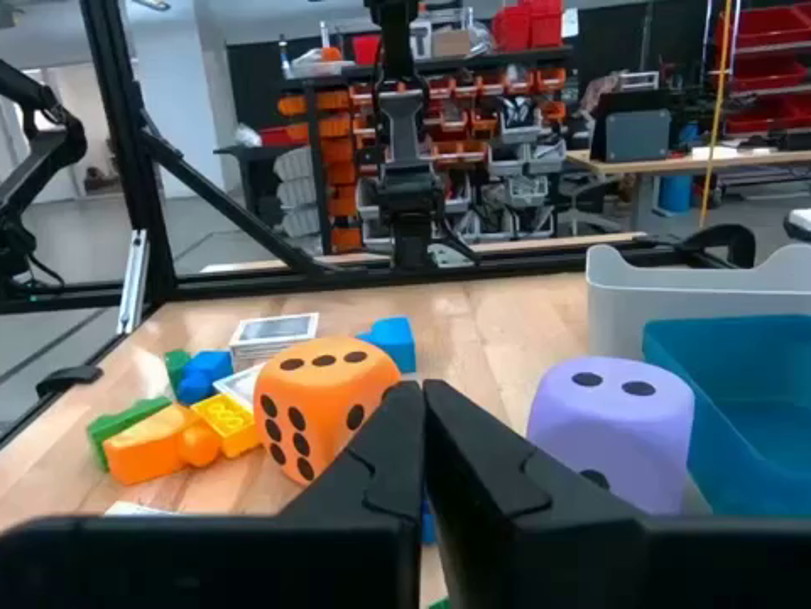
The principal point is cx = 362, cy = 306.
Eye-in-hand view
Along the camera's axes (x right, y down, z forward), how many m is the purple die from the gripper's fingertips in x, in y, and in z? Make each value positive if it lies on that axis's positive side of the fingertips.
[0.121, 0.032, 0.175]
